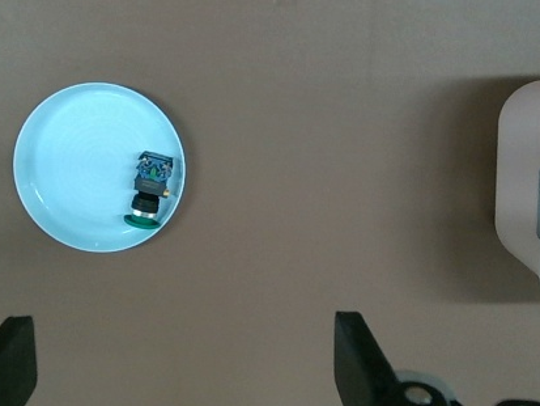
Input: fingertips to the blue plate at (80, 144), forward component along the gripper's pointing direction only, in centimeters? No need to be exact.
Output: roughly 40 cm
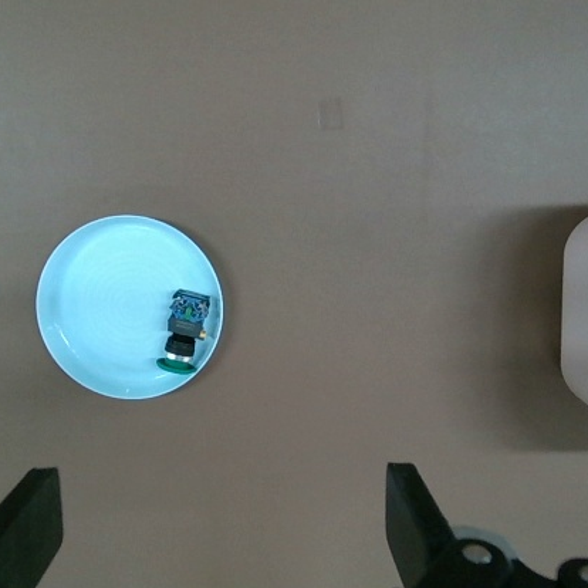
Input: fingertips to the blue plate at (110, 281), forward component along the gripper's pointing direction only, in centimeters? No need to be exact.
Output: roughly 39 cm
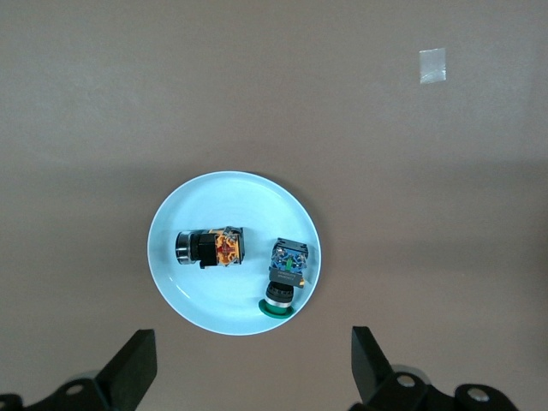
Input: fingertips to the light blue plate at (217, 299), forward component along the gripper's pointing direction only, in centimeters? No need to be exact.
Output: roughly 21 cm
